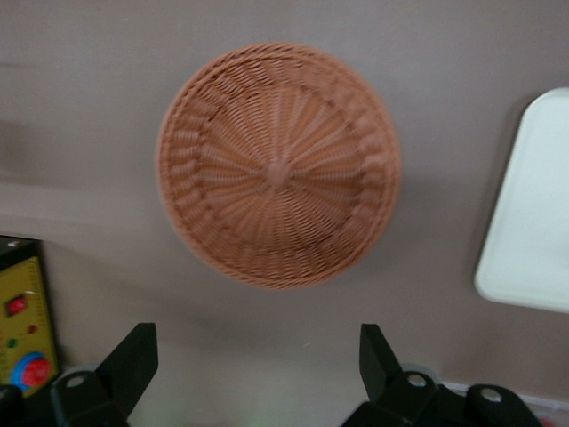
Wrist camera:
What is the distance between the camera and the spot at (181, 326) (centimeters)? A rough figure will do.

57 cm

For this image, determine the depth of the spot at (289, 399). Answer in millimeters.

575 mm

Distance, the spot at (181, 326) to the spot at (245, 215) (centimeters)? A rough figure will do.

23 cm

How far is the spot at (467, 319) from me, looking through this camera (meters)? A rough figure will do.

0.48 m

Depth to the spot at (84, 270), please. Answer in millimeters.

563 mm

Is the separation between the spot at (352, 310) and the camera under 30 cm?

nope

